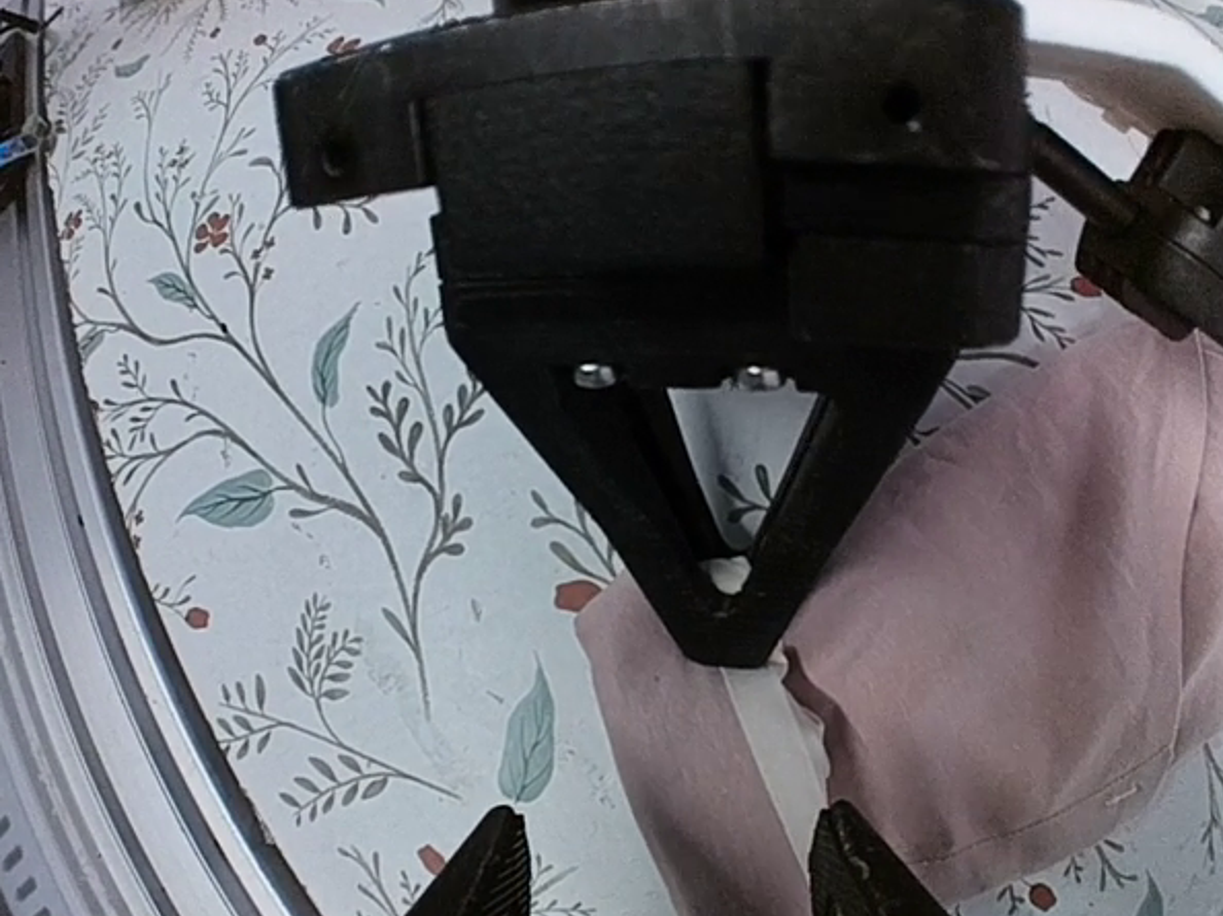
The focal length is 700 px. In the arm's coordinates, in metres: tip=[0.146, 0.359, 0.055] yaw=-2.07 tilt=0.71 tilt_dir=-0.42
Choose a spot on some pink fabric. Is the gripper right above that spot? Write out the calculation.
Pink fabric: at (1073, 585)
Spot straight below the gripper: (679, 806)
Error right in the image ≈ 0.083 m
Error up in the image ≈ 0.036 m
Image right, in the arm's axes = (cos(yaw), sin(yaw)) = (cos(-2.07), sin(-2.07)) = (-0.479, -0.878)
Image up, in the arm's axes = (-sin(yaw), cos(yaw)) = (0.878, -0.479)
Move = error right * image right + error up * image up = 0.083 * (-0.479, -0.878) + 0.036 * (0.878, -0.479) = (-0.008, -0.090) m
Target = tip + move = (0.146, 0.359) + (-0.008, -0.090) = (0.138, 0.269) m
Length of the move = sqrt((-0.008)^2 + (-0.090)^2) = 0.090 m
Lined up (within 0.02 m)? 0.090 >= 0.02, so no
